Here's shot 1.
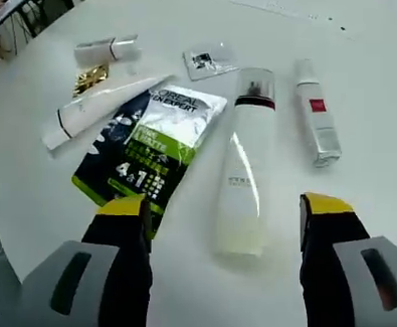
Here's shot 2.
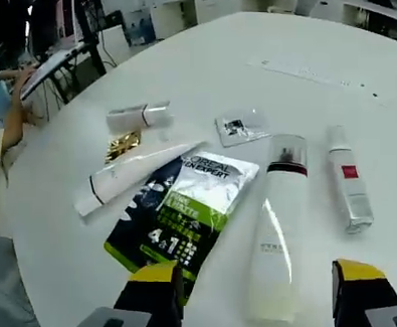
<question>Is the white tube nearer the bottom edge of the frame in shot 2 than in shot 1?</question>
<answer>Yes</answer>
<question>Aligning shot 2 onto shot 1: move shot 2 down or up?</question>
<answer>Up</answer>
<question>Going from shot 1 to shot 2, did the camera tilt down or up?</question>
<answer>Up</answer>
